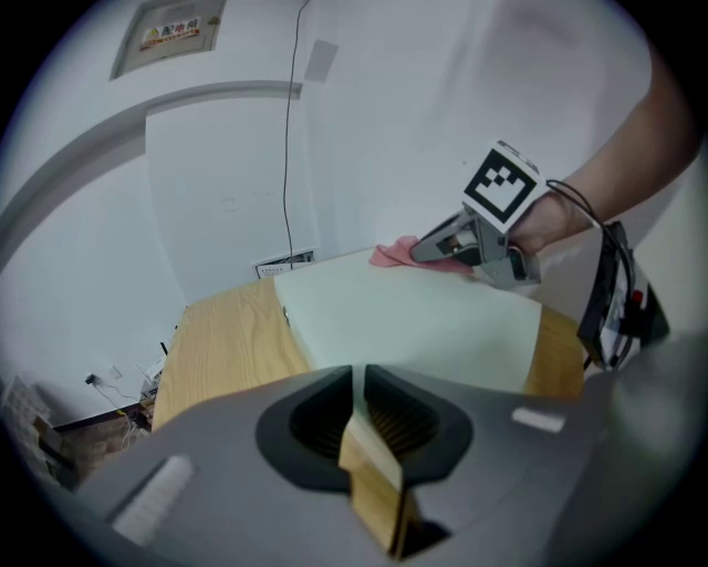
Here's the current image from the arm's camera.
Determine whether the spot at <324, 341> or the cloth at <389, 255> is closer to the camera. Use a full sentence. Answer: For the spot at <324, 341> versus the cloth at <389, 255>, closer to the camera is the spot at <324, 341>.
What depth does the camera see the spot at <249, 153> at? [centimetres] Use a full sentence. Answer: In this image, the depth of the spot at <249, 153> is roughly 49.9 cm.
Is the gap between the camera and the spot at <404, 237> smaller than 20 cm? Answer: no
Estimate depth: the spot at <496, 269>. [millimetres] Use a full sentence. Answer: The camera is separated from the spot at <496, 269> by 172 mm.
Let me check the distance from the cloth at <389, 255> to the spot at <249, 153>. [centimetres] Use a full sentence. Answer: The cloth at <389, 255> and the spot at <249, 153> are 71.3 cm apart.
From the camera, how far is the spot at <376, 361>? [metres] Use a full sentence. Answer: The spot at <376, 361> has a depth from the camera of 0.129 m.
